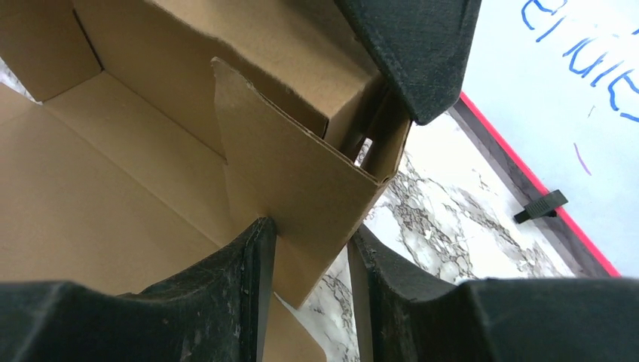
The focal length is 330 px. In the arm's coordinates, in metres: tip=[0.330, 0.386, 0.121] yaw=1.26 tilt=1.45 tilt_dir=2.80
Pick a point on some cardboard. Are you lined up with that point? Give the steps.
Cardboard: pixel (169, 147)
Where the gripper would land if lowered vertically: (310, 224)
Error right in the picture ≈ -0.105 m
Error up in the picture ≈ 0.109 m
Picture right, in the arm's axes = (cos(yaw), sin(yaw)) = (cos(1.26), sin(1.26)) = (0.306, 0.952)
Picture up, in the arm's axes = (-sin(yaw), cos(yaw)) = (-0.952, 0.306)
Move = error right × picture right + error up × picture up = -0.105 × (0.306, 0.952) + 0.109 × (-0.952, 0.306) = (-0.136, -0.067) m
Goal = tip + move = (0.330, 0.386) + (-0.136, -0.067) = (0.194, 0.319) m
Length of the move = √((-0.136)² + (-0.067)²) = 0.152 m
Lined up (within 0.02 m)? 0.152 ≥ 0.02, so no
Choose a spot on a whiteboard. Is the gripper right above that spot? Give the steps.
Whiteboard: pixel (551, 81)
Where the gripper would land if lowered vertically: (310, 224)
Error right in the picture ≈ 0.219 m
Error up in the picture ≈ 0.168 m
Picture right, in the arm's axes = (cos(yaw), sin(yaw)) = (cos(1.26), sin(1.26)) = (0.306, 0.952)
Picture up, in the arm's axes = (-sin(yaw), cos(yaw)) = (-0.952, 0.306)
Move = error right × picture right + error up × picture up = 0.219 × (0.306, 0.952) + 0.168 × (-0.952, 0.306) = (-0.093, 0.260) m
Goal = tip + move = (0.330, 0.386) + (-0.093, 0.260) = (0.237, 0.646) m
Length of the move = √((-0.093)² + 0.260²) = 0.276 m
Lined up (within 0.02 m)? 0.276 ≥ 0.02, so no
